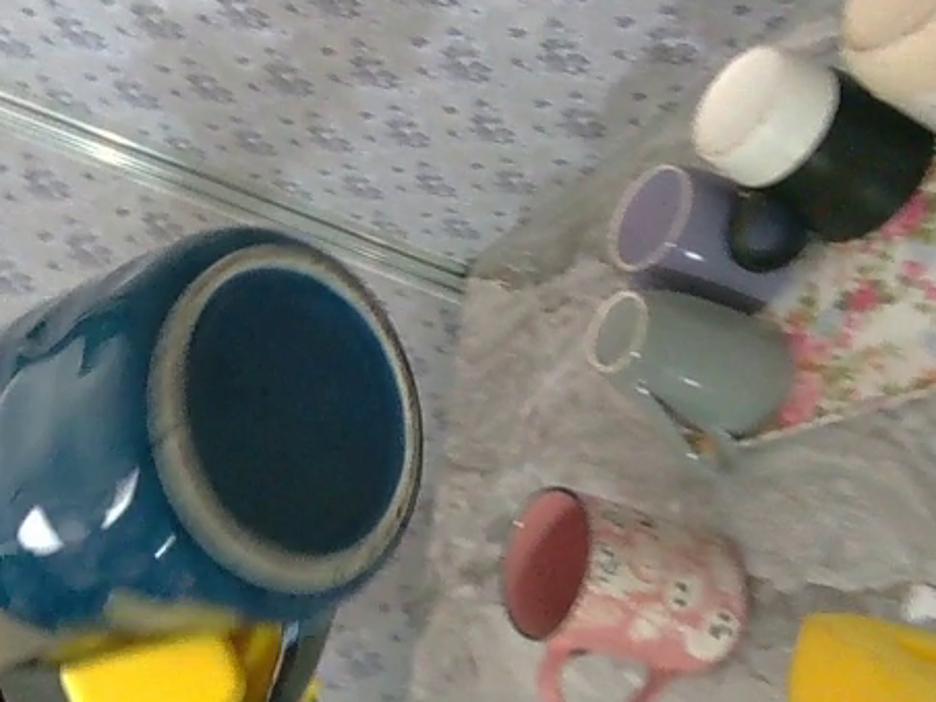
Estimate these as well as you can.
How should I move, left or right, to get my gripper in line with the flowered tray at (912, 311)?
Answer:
Hmm, right.
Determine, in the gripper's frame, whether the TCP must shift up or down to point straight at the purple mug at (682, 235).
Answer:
For pointing at the purple mug at (682, 235), the required vertical shift in gripper coordinates is down.
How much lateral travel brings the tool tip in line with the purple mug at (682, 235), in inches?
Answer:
Should be 7.2 in right.
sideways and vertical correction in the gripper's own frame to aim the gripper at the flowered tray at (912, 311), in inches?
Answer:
It's 11.0 in right and 3.5 in down in the gripper's frame.
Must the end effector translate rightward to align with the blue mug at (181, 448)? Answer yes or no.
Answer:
no
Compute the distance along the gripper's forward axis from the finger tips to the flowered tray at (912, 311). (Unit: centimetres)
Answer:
32.4 cm from the fingertips.
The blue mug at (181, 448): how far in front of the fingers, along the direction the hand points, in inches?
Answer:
2.2 in.
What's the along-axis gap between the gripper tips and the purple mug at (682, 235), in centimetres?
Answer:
40.4 cm from the fingertips.
